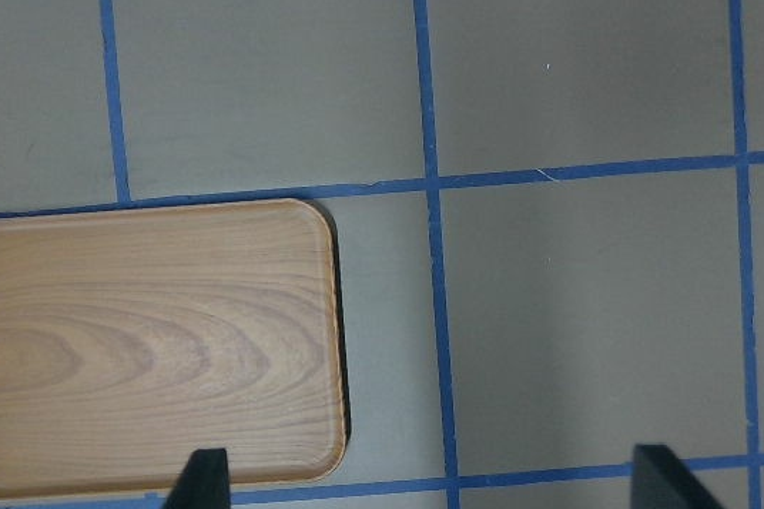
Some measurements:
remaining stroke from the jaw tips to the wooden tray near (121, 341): 35.9 centimeters
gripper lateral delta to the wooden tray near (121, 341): Left: 21.7 centimeters
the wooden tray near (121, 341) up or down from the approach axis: Down
